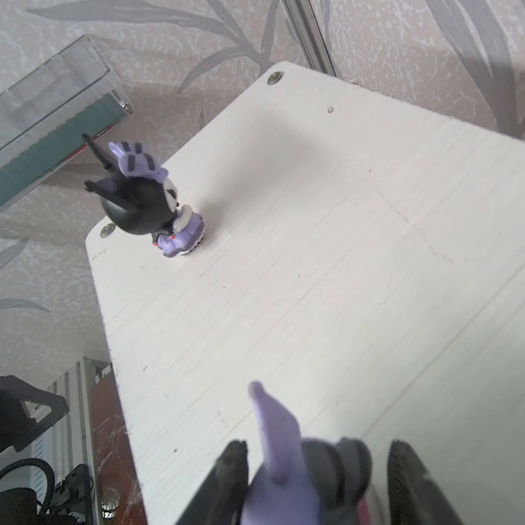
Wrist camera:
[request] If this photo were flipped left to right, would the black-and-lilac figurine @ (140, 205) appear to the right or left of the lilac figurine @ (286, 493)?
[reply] Right.
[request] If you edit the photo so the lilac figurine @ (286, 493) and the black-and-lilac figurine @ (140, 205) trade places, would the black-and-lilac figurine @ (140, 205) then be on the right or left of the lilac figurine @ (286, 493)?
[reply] Right.
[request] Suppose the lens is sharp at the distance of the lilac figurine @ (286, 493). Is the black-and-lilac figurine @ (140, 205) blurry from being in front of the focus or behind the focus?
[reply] Behind the focus.
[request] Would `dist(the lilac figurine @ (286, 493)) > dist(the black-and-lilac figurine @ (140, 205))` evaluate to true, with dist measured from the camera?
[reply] No.
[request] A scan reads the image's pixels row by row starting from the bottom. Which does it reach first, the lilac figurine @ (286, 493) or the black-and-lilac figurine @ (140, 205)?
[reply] The lilac figurine.
